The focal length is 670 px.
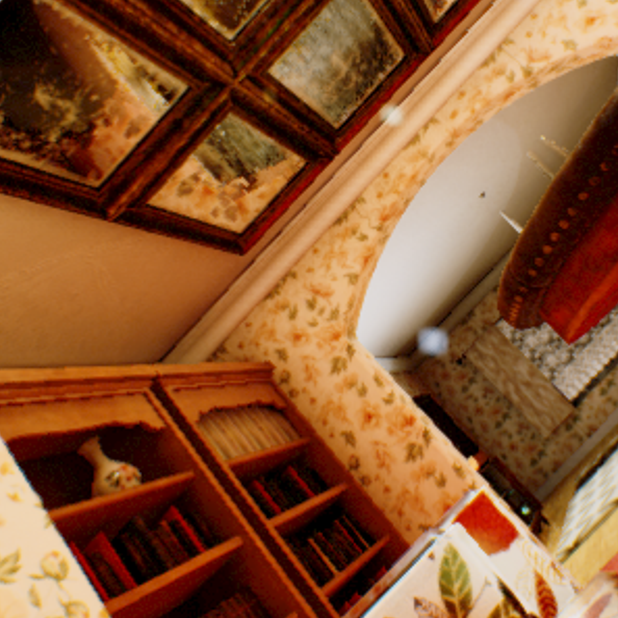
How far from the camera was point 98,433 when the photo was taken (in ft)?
12.5

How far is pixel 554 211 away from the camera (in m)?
1.06

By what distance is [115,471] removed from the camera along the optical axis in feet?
11.2

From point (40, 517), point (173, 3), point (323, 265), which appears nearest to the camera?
point (40, 517)

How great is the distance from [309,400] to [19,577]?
10.3 feet

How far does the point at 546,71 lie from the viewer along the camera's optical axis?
4564 mm

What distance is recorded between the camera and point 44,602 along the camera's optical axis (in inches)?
81.1

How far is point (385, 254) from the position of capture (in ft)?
23.5

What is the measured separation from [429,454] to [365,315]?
3.72 m

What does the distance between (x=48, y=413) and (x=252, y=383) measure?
1831 millimetres

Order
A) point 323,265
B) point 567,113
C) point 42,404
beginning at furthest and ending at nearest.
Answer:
point 567,113, point 323,265, point 42,404

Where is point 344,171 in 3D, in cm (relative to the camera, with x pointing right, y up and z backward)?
(29, 106, -498)

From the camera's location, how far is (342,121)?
448 centimetres

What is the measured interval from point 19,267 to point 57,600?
2.02 meters

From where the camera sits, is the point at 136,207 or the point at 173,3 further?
the point at 136,207

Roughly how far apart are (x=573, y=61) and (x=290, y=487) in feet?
11.7

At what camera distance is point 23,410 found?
3078mm

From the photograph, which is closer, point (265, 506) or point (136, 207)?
point (136, 207)

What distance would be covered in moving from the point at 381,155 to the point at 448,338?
7.27 metres

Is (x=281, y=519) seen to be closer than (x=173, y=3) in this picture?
No

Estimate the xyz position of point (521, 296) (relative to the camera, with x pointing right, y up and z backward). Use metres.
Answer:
(0.43, 0.03, -1.29)

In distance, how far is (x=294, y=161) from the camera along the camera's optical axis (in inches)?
177

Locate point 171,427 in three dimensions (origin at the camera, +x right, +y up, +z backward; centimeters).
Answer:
(-67, -58, -372)
